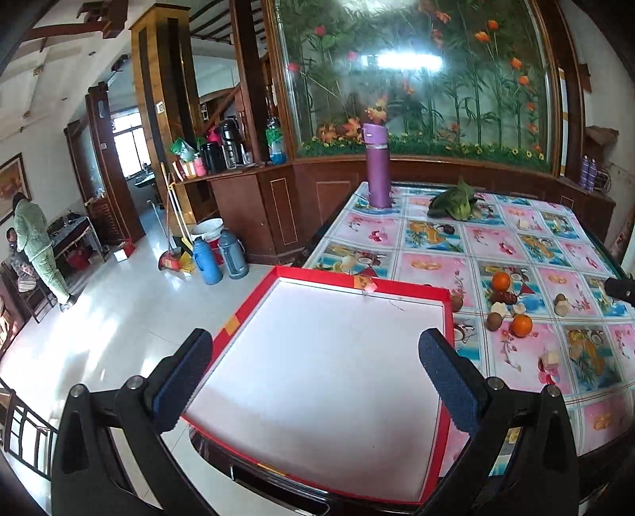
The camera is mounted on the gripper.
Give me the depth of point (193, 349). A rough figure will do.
Maybe 0.08 metres.
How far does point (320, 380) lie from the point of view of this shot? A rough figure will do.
Roughly 0.24 metres.
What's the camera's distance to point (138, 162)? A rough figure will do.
3.81 metres.
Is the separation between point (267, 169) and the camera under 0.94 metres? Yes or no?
No
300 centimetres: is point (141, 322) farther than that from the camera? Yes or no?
No
